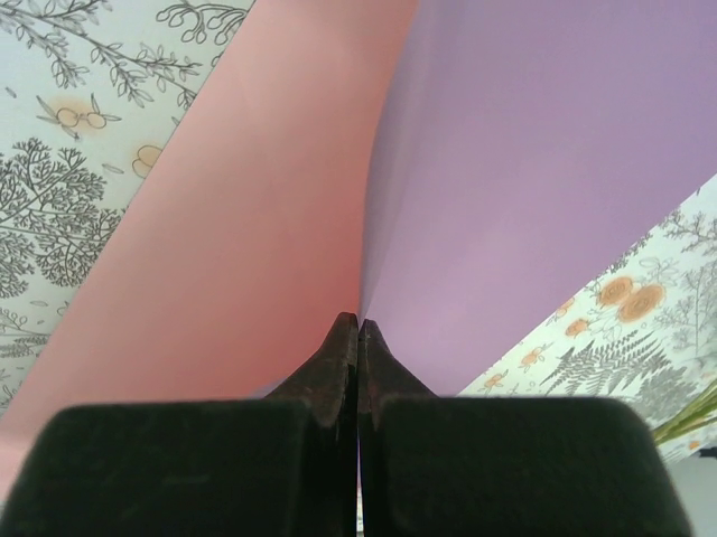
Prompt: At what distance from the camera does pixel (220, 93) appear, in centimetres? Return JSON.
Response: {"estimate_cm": 16.7}

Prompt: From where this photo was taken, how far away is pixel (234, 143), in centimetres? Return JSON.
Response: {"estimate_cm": 18.0}

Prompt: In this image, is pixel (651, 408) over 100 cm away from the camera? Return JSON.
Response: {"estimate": false}

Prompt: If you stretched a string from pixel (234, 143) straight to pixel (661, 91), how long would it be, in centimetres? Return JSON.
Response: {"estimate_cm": 20.9}

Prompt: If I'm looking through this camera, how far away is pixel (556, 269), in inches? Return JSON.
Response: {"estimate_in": 11.6}

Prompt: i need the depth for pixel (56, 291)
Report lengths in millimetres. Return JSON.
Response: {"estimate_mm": 201}

